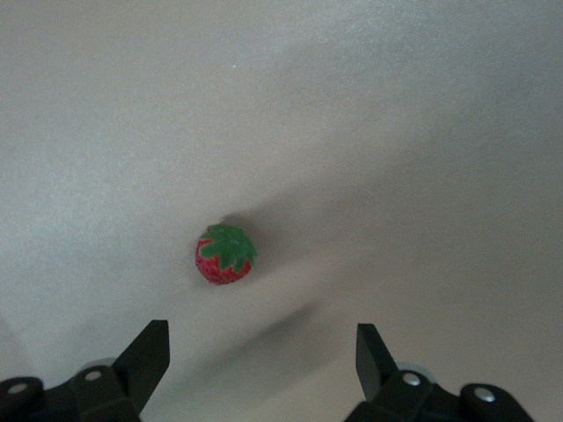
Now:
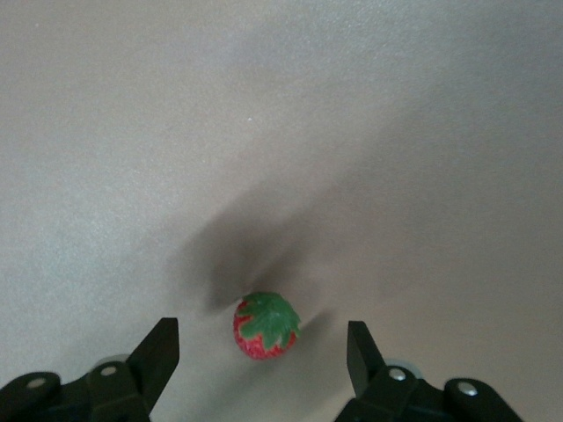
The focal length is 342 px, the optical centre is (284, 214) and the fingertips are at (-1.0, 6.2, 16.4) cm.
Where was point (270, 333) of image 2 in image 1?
[226, 256]
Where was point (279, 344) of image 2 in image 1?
[233, 267]
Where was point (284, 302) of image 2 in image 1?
[244, 235]
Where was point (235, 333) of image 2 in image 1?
[196, 254]
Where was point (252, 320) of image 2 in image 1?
[212, 243]
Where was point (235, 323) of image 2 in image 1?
[197, 246]
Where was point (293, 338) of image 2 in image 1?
[247, 266]
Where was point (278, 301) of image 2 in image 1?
[238, 232]
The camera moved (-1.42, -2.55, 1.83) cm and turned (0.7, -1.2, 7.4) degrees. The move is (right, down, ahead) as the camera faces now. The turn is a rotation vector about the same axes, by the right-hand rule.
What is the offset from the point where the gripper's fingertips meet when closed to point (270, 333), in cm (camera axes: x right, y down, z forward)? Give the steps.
Match in image 1: (226, 256)
Lens distortion: small
Without the rotation = (226, 256) rotated by (-0.7, 1.2, -7.4) degrees = (239, 267)
Disparity in y = 267 − 333 = -66 px
Pixels from centre = 267 − 214 = 53 px
Depth = (focal length × move down − pixels from centre × move ahead) ÷ disparity = (342 × (-2.55) − 53 × 1.83) ÷ (-66) = (-872.1 − 96.99) ÷ (-66) = -969.09 ÷ (-66) = 14.7 cm
Right of the camera = (x − centre x) × depth ÷ focal length = (270 − 284) × 14.7 ÷ 342 = -0.6 cm
Down from the camera = (y − centre y) × depth ÷ focal length = (333 − 214) × 14.7 ÷ 342 = 5.1 cm
From the fingertips = (right, down, depth) − fingertips = (-0.6, 5.1, 14.7) − (-1.0, 6.2, 16.4) = (0.4, -1.1, -1.7) cm
Between the fingers? maybe
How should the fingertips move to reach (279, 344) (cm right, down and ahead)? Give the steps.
Match in image 1: (233, 267)
Lens distortion: small
Without the rotation = (233, 267) rotated by (-0.7, 1.2, -7.4) degrees = (248, 277)
Disparity in y = 277 − 344 = -67 px
Pixels from centre = 277 − 214 = 63 px
Depth = (focal length × move down − pixels from centre × move ahead) ÷ disparity = (342 × (-2.55) − 63 × 1.83) ÷ (-67) = (-872.1 − 115.29) ÷ (-67) = -987.39 ÷ (-67) = 14.7 cm
Right of the camera = (x − centre x) × depth ÷ focal length = (279 − 284) × 14.7 ÷ 342 = -0.2 cm
Down from the camera = (y − centre y) × depth ÷ focal length = (344 − 214) × 14.7 ÷ 342 = 5.6 cm
From the fingertips = (right, down, depth) − fingertips = (-0.2, 5.6, 14.7) − (-1.0, 6.2, 16.4) = (0.8, -0.6, -1.7) cm
Between the fingers? yes
